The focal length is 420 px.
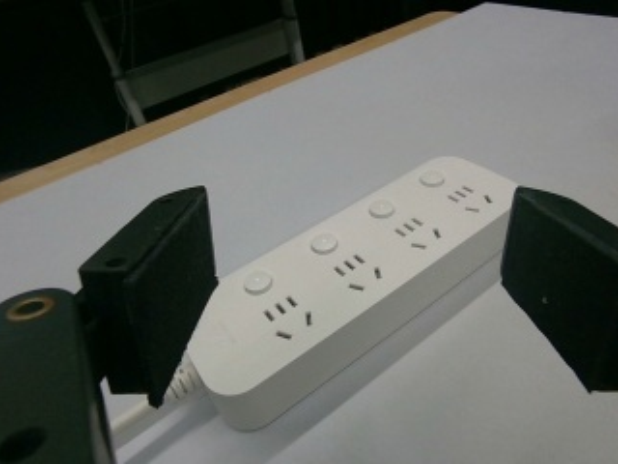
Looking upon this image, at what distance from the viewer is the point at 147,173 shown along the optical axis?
405 mm

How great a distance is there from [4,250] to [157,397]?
1.114 ft

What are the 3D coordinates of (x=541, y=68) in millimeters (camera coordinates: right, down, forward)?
(254, -178, 442)

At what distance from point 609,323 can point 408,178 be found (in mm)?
203

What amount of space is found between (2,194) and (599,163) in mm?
566

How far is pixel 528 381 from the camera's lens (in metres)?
0.186

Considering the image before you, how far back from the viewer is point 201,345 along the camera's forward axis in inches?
7.81

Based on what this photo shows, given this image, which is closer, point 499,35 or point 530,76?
point 530,76

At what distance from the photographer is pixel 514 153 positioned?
0.325 m

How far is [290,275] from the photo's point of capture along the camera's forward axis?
22.2 cm

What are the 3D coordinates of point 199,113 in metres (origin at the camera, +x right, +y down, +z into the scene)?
(-0.139, -0.152, 0.545)

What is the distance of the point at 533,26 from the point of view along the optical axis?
1.812 feet

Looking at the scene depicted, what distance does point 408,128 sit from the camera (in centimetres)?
38.6

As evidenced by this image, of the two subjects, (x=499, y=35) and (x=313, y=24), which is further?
(x=313, y=24)

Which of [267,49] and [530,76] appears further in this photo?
[267,49]

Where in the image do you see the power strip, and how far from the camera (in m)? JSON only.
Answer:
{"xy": [356, 269], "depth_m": 0.216}

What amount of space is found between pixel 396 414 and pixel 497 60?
445 millimetres

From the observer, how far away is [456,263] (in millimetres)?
223
